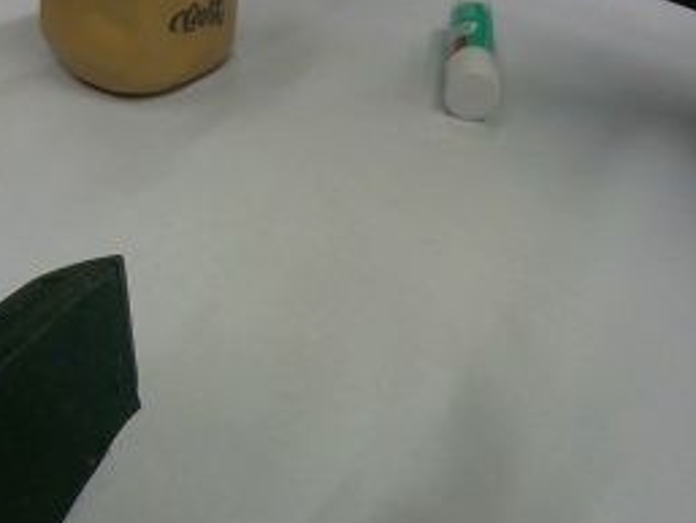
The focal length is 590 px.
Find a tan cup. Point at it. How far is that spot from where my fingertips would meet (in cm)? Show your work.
Where the fingertips would meet: pixel (415, 297), depth ≈ 11.4 cm
Tan cup: pixel (139, 1), depth ≈ 22.5 cm
Forward = object depth − fingertip depth = 22.5 − 11.4 = 11.1 cm
Right of the fingertips ≈ -9.7 cm
Down from the fingertips ≈ -10.6 cm
Total distance = √(forward² + right² + down²) = √(11.1² + (-9.7)² + (-10.6)²) = 18.2 cm
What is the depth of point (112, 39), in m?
0.234
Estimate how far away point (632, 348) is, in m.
0.203
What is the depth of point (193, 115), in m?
0.254
